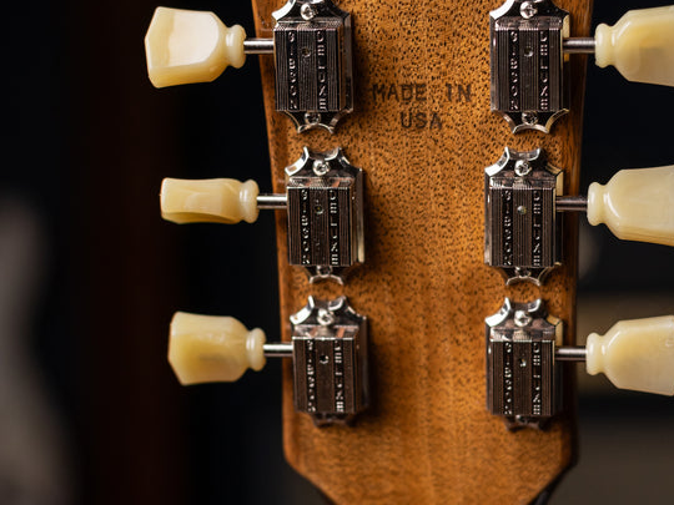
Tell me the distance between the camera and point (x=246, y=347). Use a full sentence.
In camera coordinates, point (x=246, y=347) has a depth of 0.431m.

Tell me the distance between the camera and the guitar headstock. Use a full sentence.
In camera coordinates, the guitar headstock has a depth of 0.416m.

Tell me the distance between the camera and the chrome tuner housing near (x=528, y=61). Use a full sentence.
In camera coordinates, the chrome tuner housing near (x=528, y=61) has a depth of 0.391m.

